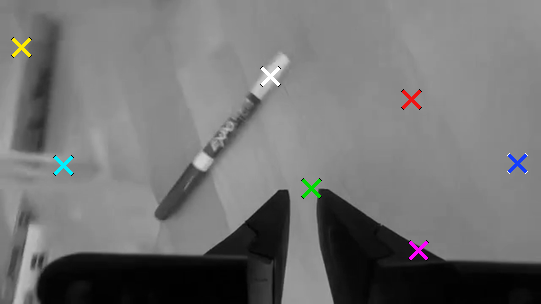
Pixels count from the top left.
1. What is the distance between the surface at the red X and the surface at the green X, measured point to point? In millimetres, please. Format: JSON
{"value_mm": 76}
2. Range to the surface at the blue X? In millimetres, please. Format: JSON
{"value_mm": 135}
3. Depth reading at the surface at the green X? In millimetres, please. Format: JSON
{"value_mm": 165}
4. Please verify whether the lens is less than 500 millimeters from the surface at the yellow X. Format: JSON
{"value": true}
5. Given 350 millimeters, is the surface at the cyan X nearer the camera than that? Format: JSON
{"value": true}
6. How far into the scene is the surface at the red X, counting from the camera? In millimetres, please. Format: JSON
{"value_mm": 151}
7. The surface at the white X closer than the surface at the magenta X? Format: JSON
{"value": false}
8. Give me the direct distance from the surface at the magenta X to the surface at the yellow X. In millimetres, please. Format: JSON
{"value_mm": 355}
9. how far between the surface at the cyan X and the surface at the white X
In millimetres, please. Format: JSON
{"value_mm": 192}
